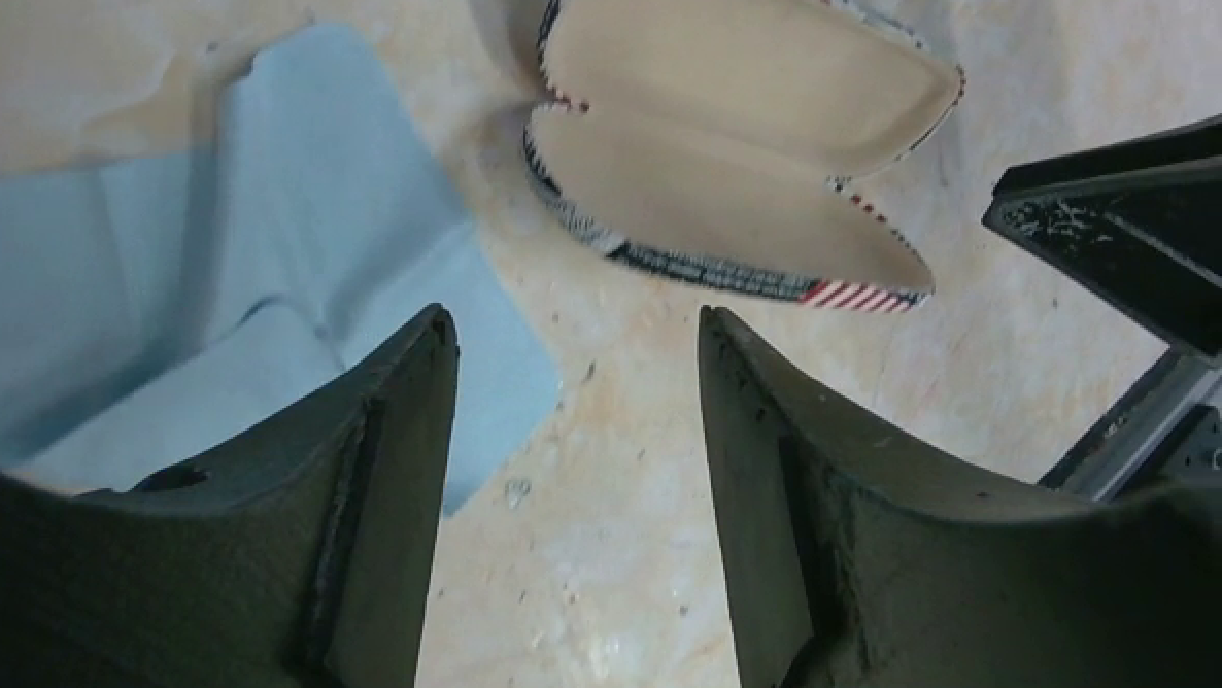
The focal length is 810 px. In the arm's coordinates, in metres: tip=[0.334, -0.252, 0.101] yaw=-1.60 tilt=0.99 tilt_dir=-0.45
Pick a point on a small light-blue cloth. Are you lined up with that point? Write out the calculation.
Small light-blue cloth: at (130, 312)
Where the gripper would land if lowered straight down: (418, 296)
Offset right in the picture ≈ -0.071 m
Offset up in the picture ≈ 0.000 m
Picture right, in the arm's axes = (cos(yaw), sin(yaw)) = (cos(-1.60), sin(-1.60)) = (-0.029, -1.000)
Picture up, in the arm's axes = (-sin(yaw), cos(yaw)) = (1.000, -0.029)
Move = offset right × picture right + offset up × picture up = -0.071 × (-0.029, -1.000) + 0.000 × (1.000, -0.029) = (0.002, 0.071) m
Goal = tip + move = (0.334, -0.252) + (0.002, 0.071) = (0.336, -0.181) m
Length of the move = √(0.002² + 0.071²) = 0.071 m
Lined up (within 0.02 m)? 0.071 ≥ 0.02, so no
